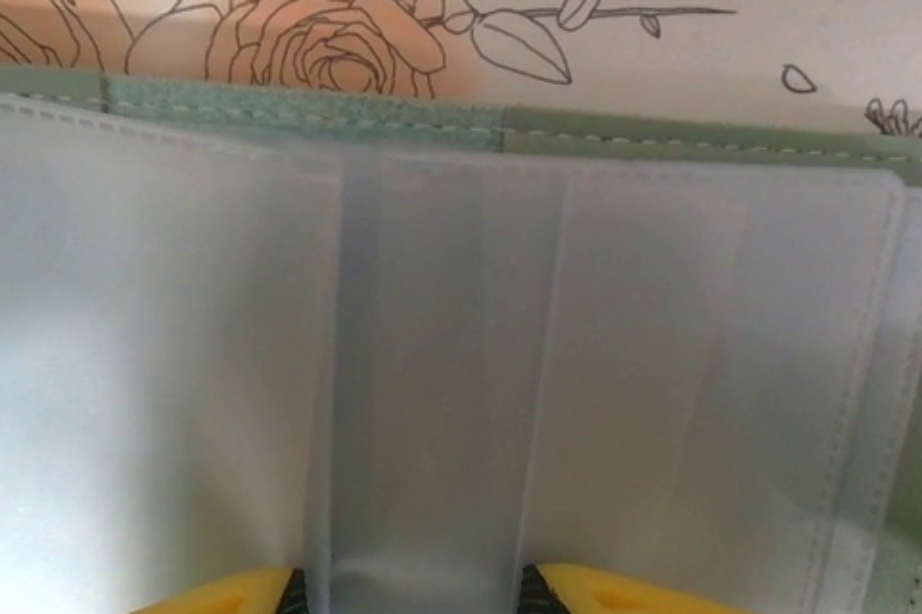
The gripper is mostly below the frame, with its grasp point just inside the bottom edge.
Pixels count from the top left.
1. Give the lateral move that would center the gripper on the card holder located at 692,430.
right by 1.2 in
